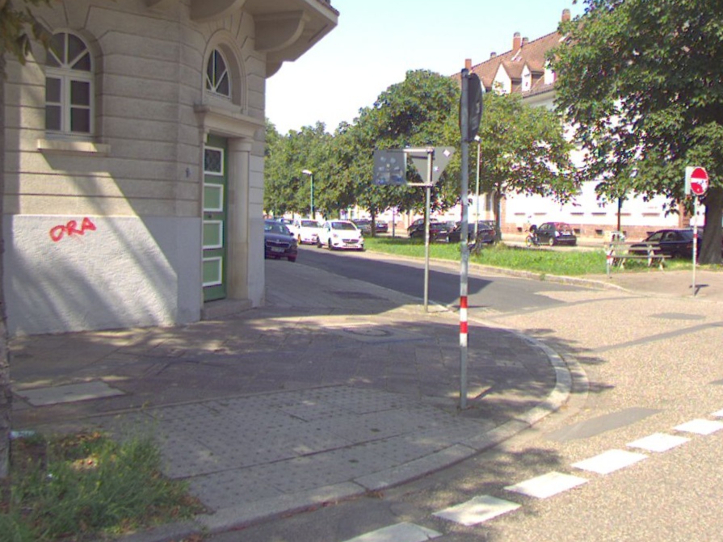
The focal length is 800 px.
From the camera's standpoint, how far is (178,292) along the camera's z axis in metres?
9.93

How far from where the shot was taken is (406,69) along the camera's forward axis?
41.7m

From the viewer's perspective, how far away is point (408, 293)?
1634 cm

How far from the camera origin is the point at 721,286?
64.7ft

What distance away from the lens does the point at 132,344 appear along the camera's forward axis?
8.42 meters

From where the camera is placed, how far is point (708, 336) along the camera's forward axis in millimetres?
11410

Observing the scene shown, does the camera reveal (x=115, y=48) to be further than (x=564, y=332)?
No

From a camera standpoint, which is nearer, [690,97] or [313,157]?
[690,97]

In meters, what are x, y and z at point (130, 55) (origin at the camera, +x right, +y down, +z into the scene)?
(-2.76, -2.48, 9.27)

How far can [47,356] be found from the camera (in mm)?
7686

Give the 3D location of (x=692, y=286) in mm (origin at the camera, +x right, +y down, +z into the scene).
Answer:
(7825, 321, 19805)

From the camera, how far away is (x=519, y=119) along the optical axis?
3516 centimetres

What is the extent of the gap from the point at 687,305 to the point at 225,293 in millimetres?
8610

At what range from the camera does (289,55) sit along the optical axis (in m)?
12.7

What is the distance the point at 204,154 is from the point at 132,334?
2.64m

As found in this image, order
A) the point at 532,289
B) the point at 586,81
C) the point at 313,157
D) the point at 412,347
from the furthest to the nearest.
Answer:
the point at 313,157, the point at 586,81, the point at 532,289, the point at 412,347

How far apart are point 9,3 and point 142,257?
567 cm

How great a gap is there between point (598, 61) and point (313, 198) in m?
30.7

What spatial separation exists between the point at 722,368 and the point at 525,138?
25519 mm

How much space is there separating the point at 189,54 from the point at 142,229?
226 centimetres

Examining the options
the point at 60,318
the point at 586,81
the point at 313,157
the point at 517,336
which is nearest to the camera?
the point at 60,318

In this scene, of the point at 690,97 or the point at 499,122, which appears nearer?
the point at 690,97

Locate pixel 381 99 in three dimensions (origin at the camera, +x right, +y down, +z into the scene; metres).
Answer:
(1.02, -8.96, 43.25)
